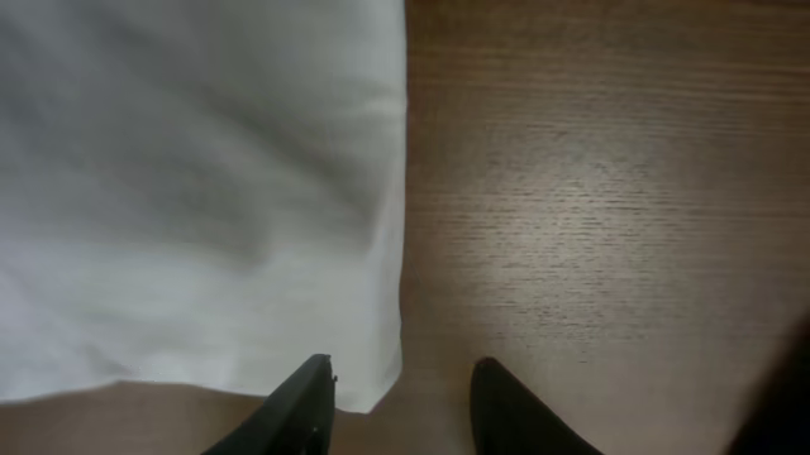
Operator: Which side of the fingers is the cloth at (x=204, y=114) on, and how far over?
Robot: Left: 6.0 centimeters
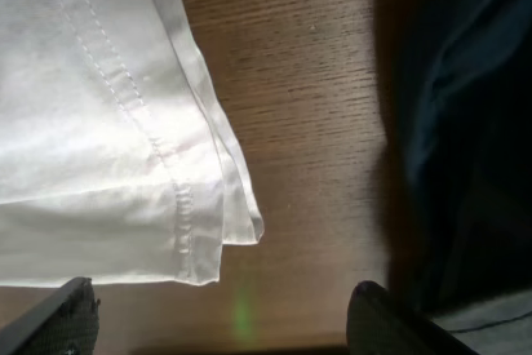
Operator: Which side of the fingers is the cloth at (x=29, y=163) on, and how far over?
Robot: Left: 7.1 centimeters
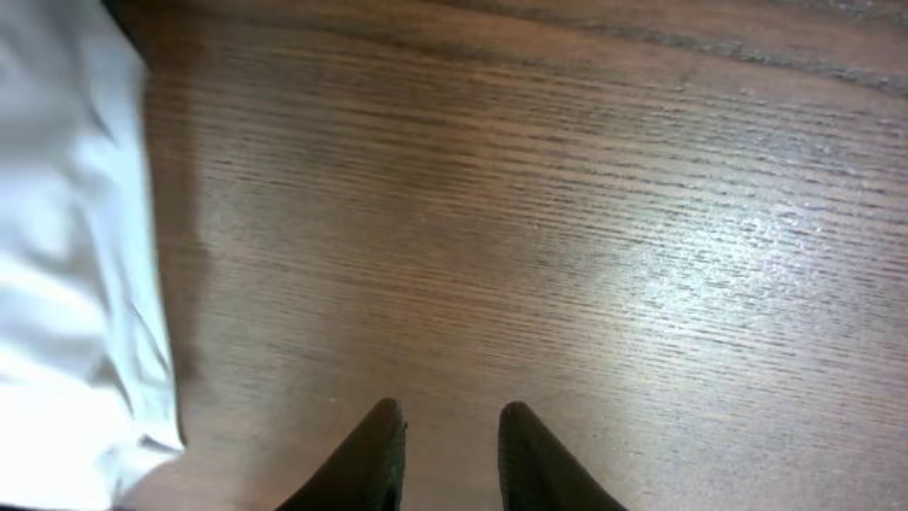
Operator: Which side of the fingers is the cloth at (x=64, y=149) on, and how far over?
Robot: Left: 10.3 centimeters
